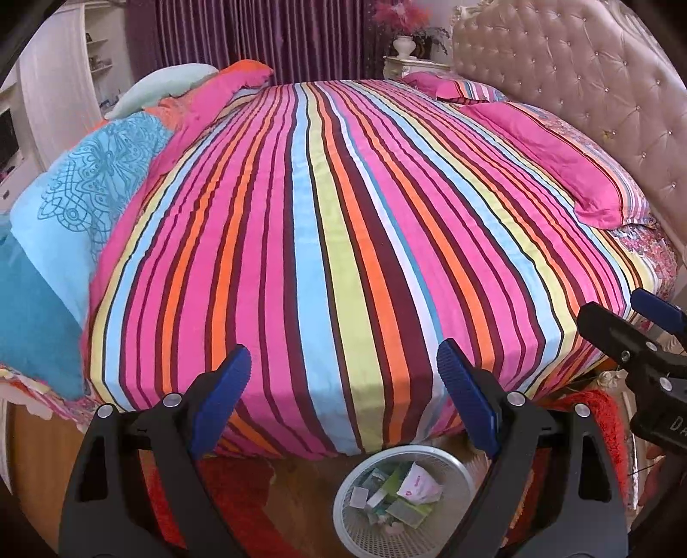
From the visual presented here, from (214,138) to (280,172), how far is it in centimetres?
36.1

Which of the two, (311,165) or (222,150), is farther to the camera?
(222,150)

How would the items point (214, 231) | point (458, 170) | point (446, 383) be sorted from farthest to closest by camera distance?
point (458, 170) > point (214, 231) > point (446, 383)

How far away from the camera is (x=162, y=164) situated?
489 mm

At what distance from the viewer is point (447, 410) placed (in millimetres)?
269

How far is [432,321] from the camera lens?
0.829 ft

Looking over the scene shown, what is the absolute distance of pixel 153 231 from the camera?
35.7 centimetres

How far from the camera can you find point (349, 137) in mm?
542

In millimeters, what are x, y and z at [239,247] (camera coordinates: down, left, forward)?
(-40, 134, 323)

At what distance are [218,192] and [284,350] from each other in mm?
323

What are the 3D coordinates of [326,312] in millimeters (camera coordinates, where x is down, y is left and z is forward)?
(34, 16, 261)

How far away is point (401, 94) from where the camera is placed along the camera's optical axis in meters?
0.947

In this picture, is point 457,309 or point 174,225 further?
point 174,225

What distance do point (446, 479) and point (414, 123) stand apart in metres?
0.874

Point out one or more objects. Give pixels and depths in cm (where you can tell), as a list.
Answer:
- tufted headboard (579,77)
- blue quilt (64,223)
- trash (414,485): 38.1 cm
- bin (365,536)
- red rug (240,493)
- bed (344,236): 32.9 cm

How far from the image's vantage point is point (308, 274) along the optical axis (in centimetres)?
29.1

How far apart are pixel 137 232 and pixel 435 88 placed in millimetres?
1204

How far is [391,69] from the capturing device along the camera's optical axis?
1578mm
